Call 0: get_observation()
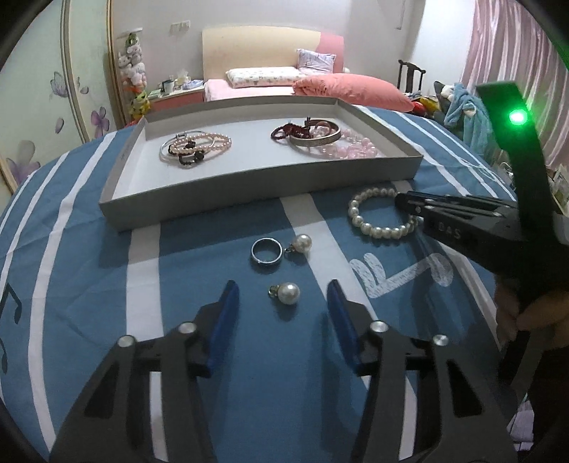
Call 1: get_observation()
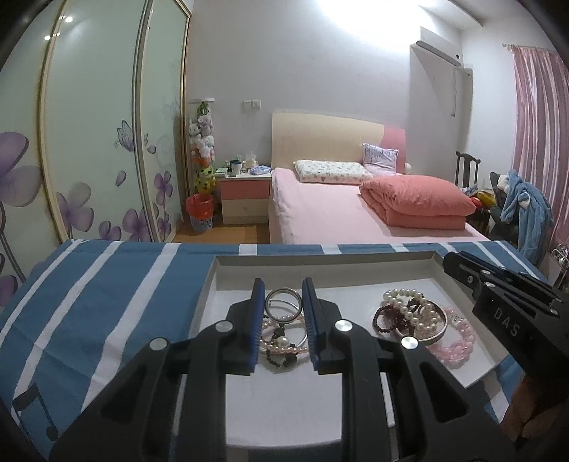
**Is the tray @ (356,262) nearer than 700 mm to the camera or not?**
yep

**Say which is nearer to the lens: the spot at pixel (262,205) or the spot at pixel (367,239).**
the spot at pixel (367,239)

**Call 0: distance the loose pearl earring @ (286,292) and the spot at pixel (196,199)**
94 mm

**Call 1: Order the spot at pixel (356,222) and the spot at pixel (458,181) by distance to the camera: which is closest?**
the spot at pixel (356,222)

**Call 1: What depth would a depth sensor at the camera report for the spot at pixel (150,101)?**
1102 mm

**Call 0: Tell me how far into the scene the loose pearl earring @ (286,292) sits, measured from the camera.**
119 mm

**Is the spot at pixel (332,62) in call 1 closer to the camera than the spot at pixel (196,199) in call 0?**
nope

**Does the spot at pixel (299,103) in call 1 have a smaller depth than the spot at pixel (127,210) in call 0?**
nope

